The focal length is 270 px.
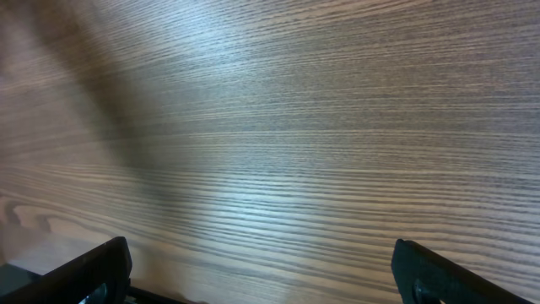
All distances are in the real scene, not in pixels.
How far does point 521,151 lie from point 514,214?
0.157 ft

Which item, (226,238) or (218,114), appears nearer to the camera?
(218,114)

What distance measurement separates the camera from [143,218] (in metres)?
0.388

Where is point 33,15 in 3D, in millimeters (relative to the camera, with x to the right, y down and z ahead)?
(-291, -168, 337)

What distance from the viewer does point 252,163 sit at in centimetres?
27.7

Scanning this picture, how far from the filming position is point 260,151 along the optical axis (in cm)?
26.8

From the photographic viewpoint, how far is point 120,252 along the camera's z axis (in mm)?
87

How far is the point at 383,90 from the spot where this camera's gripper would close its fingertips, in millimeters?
162

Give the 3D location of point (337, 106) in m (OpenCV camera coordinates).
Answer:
(0.057, -0.036, 0.223)

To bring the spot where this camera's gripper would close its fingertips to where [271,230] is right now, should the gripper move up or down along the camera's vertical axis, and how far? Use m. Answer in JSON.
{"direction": "down", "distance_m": 0.052}

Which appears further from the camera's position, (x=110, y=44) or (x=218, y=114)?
(x=110, y=44)

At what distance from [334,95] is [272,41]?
68mm

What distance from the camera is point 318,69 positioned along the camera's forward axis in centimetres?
21.9

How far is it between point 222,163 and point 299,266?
0.140m

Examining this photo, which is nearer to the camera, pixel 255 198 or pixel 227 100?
pixel 227 100

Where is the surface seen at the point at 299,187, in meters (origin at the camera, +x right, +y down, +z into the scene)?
(0.031, 0.034, 0.264)

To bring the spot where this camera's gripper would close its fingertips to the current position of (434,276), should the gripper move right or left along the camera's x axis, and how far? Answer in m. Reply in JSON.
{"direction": "right", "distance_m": 0.046}

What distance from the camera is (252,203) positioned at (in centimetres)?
29.5

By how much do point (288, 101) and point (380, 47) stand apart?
0.268ft

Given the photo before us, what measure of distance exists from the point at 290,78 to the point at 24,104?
43.4 cm

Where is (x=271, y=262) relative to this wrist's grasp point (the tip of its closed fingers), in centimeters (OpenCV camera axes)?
(0.5, 9.2, 21.9)

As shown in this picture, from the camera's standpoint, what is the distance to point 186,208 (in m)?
0.342

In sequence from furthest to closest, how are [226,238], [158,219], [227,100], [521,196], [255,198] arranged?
[158,219]
[226,238]
[255,198]
[227,100]
[521,196]

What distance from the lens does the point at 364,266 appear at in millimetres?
264

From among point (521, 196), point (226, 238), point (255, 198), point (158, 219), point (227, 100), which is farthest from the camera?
point (158, 219)

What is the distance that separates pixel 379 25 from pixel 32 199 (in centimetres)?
65.1

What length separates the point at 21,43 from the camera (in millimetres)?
367
